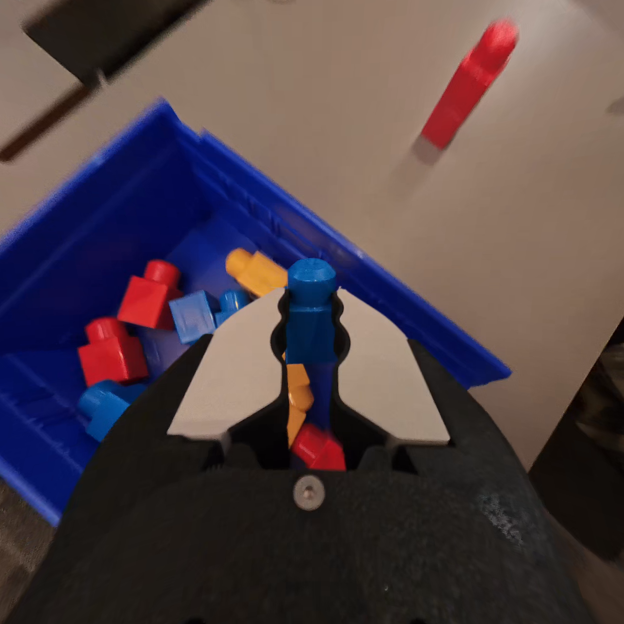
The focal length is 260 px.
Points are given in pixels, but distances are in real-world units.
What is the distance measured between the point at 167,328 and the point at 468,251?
1.018ft

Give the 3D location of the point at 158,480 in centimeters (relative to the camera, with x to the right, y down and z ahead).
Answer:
(-3.1, 3.5, 5.4)

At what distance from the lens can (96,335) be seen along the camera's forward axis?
8.50 inches

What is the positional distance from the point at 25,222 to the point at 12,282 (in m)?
0.041

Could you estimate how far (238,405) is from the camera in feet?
0.228

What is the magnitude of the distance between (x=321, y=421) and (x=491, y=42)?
1.112 ft

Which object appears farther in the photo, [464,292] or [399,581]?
[464,292]

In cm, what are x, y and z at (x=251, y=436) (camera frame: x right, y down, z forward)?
(-1.5, 3.2, 6.7)

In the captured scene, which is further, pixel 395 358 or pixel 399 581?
pixel 395 358

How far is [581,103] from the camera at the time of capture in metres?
0.316

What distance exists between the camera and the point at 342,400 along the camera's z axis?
0.234 feet

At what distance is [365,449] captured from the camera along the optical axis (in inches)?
2.78

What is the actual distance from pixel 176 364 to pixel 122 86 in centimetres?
37.1

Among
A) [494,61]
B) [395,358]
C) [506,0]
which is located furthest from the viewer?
[506,0]

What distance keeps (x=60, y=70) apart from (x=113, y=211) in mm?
250

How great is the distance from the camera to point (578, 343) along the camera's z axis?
270mm

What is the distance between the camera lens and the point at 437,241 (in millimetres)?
280

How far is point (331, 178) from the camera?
0.284 m

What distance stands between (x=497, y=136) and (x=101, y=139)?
0.436 meters

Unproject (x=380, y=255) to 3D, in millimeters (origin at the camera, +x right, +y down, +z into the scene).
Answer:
(72, -59, 274)

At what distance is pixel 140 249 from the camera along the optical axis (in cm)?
22.7

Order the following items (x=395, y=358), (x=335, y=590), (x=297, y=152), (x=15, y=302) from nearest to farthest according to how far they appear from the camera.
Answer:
(x=335, y=590) < (x=395, y=358) < (x=15, y=302) < (x=297, y=152)
